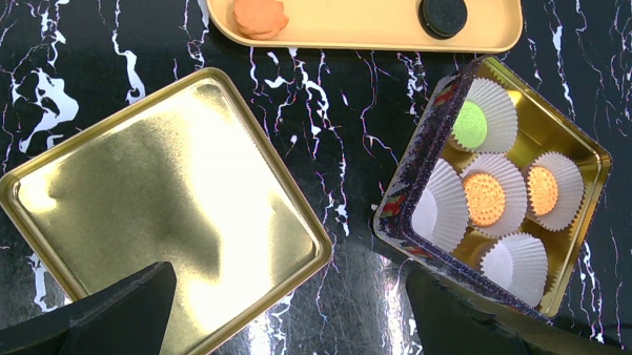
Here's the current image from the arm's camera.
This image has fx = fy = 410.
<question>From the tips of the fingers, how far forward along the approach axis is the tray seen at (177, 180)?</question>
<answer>5.4 in</answer>
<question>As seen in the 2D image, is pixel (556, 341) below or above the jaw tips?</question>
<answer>below</answer>
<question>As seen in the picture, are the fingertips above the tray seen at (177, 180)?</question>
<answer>no</answer>
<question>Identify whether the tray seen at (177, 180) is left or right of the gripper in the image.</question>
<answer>left</answer>
